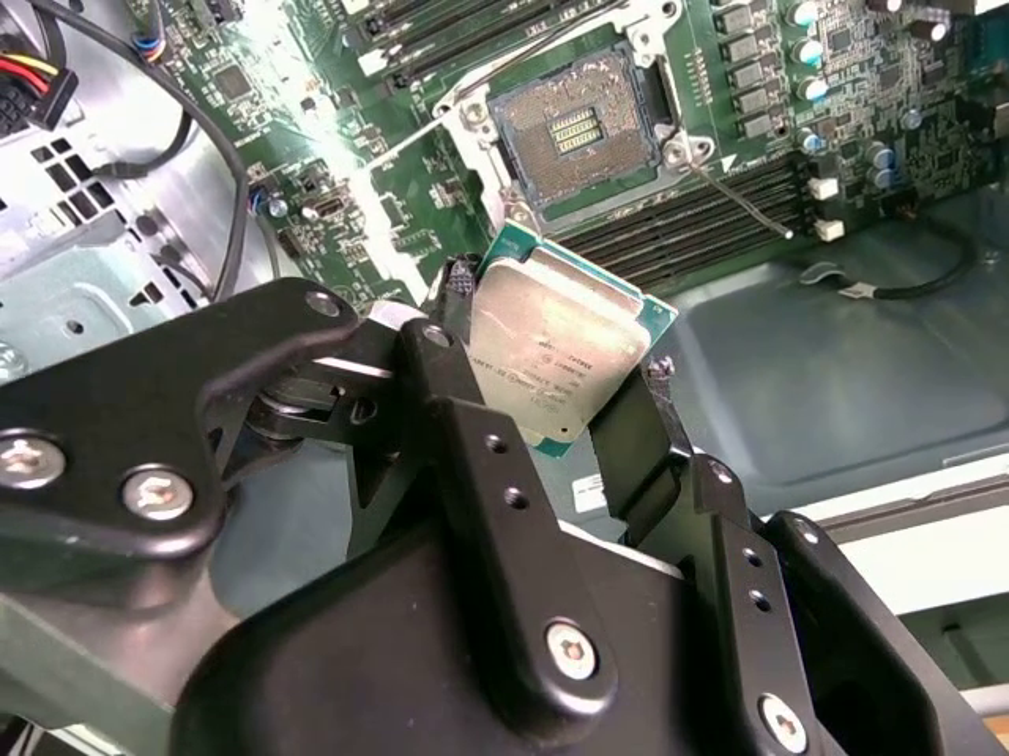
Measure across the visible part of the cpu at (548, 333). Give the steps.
Physical size ~ 4.5 cm
Edge pixels: (474, 274), (617, 389)
Size in the image = sqrt((617 - 474)**2 + (389 - 274)**2) = 184 px
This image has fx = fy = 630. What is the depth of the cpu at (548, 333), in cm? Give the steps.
Distance = focal length * physical size / size in the image = 630 * 4.5 / 184 = 15.4 cm
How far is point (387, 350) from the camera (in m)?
0.116
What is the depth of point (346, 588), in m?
0.066
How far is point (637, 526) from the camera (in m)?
0.128
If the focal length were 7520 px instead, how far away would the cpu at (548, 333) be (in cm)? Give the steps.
Distance = focal length * physical size / size in the image = 7520 * 4.5 / 184 = 183.9 cm
